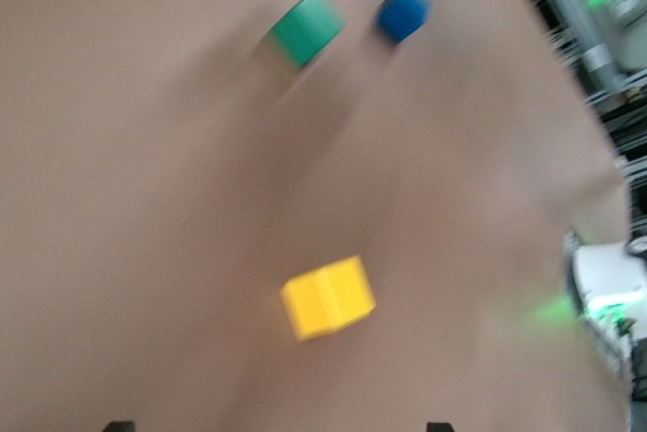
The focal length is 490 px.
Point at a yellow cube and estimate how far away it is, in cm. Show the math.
Pixel: (331, 297)
Edges: (289, 313), (369, 284)
Size in pixels = √((369 - 289)² + (313 - 284)²) = 85 px
Real size ≈ 7.7 cm
Depth = focal length × real size / size in pixels = 490 × 7.7 / 85 = 44.4 cm
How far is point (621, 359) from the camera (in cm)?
94.9
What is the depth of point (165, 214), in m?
0.39
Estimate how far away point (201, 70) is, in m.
0.46
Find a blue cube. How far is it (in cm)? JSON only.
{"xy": [404, 12], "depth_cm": 66.7}
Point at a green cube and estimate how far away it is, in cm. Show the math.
Pixel: (312, 24)
Edges: (284, 50), (332, 5)
Size in pixels = √((332 - 284)² + (50 - 5)²) = 66 px
Real size ≈ 6.9 cm
Depth = focal length × real size / size in pixels = 490 × 6.9 / 66 = 51.2 cm
